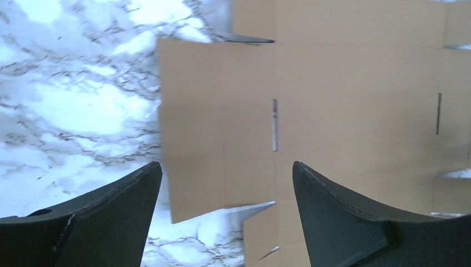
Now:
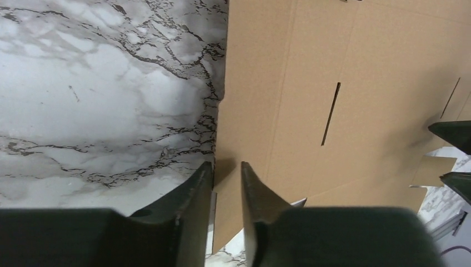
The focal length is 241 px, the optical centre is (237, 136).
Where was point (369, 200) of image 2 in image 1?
hidden
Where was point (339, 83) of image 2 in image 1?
[275, 99]
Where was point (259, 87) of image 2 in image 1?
[201, 103]
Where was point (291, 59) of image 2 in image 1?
[224, 84]
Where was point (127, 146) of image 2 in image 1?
[118, 139]
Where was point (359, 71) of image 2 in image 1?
[294, 90]
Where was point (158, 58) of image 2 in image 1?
[134, 89]
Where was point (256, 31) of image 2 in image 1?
[192, 69]
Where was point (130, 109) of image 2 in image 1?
[119, 117]
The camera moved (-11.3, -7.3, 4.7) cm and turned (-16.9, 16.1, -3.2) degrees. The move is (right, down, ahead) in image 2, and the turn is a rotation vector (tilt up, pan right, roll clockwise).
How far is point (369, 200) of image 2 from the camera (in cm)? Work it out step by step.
Same point in image 1: hidden, so can't triangulate
Depth ~ 33.4 cm
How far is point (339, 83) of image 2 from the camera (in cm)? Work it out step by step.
Same point in image 1: (275, 99)
Lens distortion: small
Corrected for the turn = (275, 99) rotated by (16.9, -16.1, 3.2) degrees = (211, 21)
Parallax in x = 211 - 339 = -128 px
Pixels from centre = 211 - 237 = -26 px
Depth = (focal length * move right - pixels from centre * move ahead) / parallax = (241 * (-11.3) - (-26) * 4.7) / (-128) = (-2723.3 - (-122.2)) / (-128) = -2601.1 / (-128) = 20.3 cm
